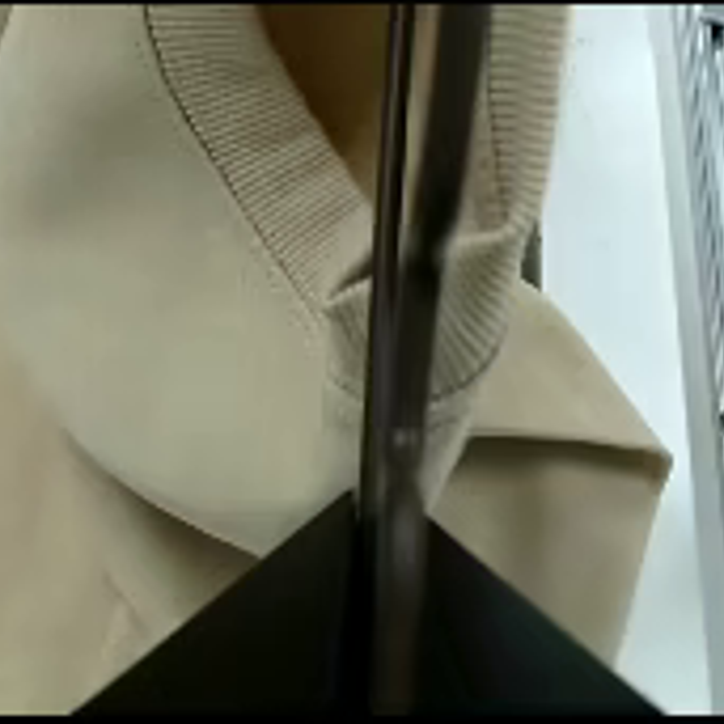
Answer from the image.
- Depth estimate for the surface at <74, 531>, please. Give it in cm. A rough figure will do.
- 29 centimeters.
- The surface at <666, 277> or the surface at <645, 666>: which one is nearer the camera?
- The surface at <645, 666>.
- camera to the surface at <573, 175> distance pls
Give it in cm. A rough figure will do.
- 42 centimeters.
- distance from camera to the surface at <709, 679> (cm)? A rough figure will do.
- 34 centimeters.
